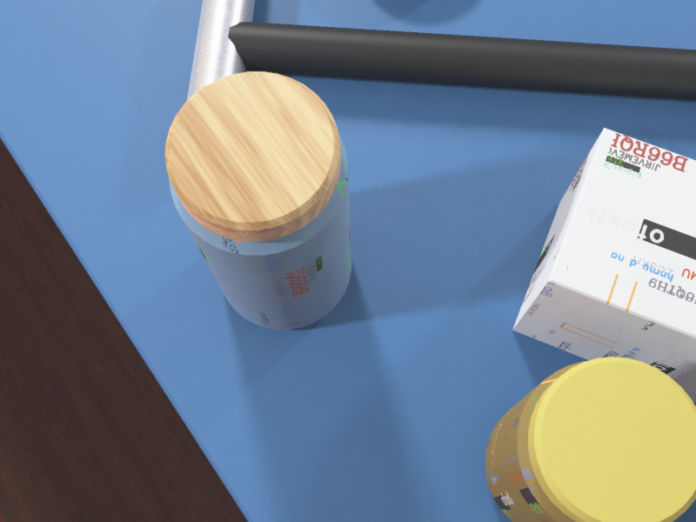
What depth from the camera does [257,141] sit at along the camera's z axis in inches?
11.09

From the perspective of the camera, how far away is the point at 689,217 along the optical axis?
1.079 ft

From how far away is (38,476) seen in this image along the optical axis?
1023 millimetres

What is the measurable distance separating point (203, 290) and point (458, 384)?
13.0 cm

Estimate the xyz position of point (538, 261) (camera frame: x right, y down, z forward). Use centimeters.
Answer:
(9.2, 0.0, 40.8)

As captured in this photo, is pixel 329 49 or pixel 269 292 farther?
pixel 329 49

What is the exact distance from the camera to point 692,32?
44.7 cm

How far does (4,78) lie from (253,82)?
0.218 m

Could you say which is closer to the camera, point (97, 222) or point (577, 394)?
point (577, 394)

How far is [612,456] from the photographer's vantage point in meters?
0.276

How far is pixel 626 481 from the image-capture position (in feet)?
0.898

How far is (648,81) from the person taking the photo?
0.415m

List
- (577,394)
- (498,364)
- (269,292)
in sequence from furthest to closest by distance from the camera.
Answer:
(498,364) → (269,292) → (577,394)

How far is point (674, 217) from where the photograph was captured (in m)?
0.329

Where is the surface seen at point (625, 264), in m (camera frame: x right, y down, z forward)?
(0.106, 0.001, 0.323)

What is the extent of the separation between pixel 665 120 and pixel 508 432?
204mm

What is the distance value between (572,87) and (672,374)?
15.0 centimetres

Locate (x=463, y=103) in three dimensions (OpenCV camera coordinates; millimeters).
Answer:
(60, -82, 436)

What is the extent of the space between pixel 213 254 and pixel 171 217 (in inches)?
4.81

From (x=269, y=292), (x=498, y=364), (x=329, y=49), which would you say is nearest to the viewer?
(x=269, y=292)

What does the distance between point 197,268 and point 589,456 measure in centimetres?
21.1

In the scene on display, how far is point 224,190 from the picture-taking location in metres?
0.276
